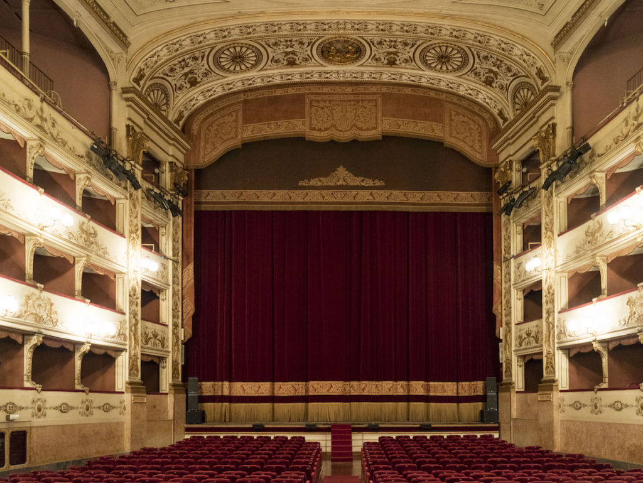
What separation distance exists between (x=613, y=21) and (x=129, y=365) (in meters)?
13.0

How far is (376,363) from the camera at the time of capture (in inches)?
898

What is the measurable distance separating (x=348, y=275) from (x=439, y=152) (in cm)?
464

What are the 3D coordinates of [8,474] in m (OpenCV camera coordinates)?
(-5.00, 3.72, 12.29)

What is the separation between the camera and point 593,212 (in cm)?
1723

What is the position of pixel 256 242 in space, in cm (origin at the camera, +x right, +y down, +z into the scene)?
(-196, 4, 2325)

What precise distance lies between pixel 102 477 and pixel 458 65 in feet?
50.2

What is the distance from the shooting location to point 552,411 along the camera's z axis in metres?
17.0

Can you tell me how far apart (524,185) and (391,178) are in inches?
182

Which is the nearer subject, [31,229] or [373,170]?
[31,229]

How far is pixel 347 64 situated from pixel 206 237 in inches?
262

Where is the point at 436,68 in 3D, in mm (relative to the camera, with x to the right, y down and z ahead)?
(3184, -4772, 21266)

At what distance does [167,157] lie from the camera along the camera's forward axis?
21.2 m

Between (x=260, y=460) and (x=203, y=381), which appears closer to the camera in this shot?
(x=260, y=460)

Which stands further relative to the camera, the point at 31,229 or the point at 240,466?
the point at 31,229

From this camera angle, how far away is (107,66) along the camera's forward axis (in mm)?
17547

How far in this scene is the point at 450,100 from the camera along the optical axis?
22.9 meters

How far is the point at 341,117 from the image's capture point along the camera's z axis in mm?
22750

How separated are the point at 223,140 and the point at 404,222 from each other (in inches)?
236

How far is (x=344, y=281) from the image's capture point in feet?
76.2

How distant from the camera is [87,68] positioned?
17.4 m

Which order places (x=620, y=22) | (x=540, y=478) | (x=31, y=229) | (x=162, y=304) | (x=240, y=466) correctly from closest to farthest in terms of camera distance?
1. (x=540, y=478)
2. (x=240, y=466)
3. (x=31, y=229)
4. (x=620, y=22)
5. (x=162, y=304)

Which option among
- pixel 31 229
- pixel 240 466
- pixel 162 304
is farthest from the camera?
pixel 162 304
